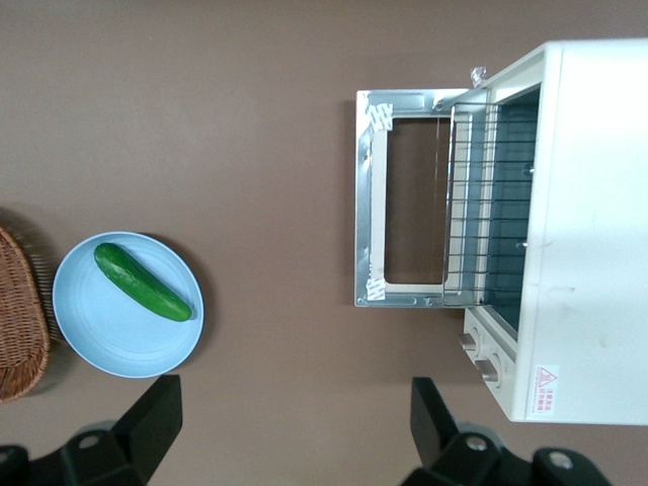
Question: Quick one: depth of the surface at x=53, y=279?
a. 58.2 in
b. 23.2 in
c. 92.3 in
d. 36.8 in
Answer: b

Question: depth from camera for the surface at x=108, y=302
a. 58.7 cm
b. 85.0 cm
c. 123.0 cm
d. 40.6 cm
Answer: a

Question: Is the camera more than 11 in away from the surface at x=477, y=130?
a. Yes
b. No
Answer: a

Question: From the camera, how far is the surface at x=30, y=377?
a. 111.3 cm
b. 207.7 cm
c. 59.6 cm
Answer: c

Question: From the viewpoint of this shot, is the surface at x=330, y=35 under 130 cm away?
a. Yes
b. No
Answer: a

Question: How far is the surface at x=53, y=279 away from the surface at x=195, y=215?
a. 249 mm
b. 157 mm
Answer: a

